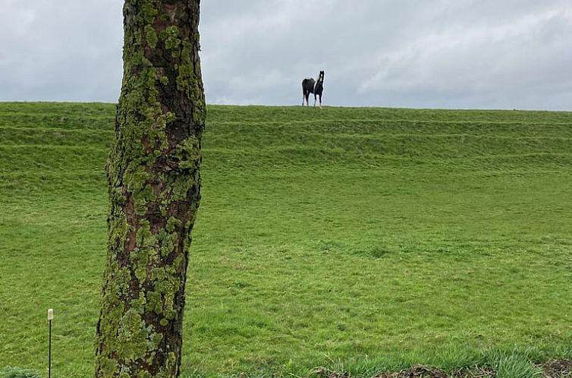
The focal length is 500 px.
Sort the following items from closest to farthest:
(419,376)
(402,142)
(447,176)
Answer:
(419,376) < (447,176) < (402,142)

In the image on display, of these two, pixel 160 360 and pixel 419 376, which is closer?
pixel 160 360

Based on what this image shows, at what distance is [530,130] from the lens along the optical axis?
97.6 feet

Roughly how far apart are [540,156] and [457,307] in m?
21.7

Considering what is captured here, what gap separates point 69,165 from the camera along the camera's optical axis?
20.4m

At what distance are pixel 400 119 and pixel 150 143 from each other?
29036 millimetres

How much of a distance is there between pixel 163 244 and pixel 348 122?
88.6 feet

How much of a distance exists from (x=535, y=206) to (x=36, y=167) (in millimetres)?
18760

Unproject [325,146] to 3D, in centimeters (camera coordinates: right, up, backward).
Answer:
(202, 213, -2516)

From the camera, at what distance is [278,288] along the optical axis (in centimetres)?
820

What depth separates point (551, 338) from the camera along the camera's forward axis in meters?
5.81

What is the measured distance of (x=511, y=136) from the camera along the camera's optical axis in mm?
28578

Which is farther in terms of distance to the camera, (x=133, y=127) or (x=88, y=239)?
(x=88, y=239)

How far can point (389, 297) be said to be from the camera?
7.77 m

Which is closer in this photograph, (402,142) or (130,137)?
(130,137)

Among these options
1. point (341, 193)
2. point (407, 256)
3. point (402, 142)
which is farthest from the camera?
point (402, 142)

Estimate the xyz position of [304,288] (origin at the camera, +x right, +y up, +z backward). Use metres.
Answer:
(0.31, -1.63, -8.18)

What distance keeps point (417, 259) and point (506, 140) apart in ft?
67.0

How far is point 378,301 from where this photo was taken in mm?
7551

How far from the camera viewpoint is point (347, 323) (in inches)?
260

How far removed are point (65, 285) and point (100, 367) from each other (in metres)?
6.74

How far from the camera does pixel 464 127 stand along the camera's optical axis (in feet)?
97.2

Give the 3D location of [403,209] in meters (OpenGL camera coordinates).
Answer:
(3.91, -0.67, -16.56)
